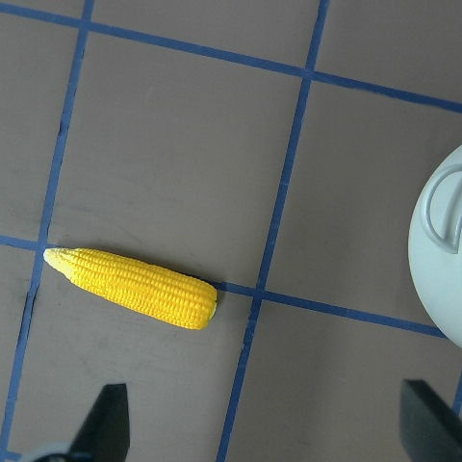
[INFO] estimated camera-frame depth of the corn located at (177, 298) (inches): 17.3
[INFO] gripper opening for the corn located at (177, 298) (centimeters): 4.6
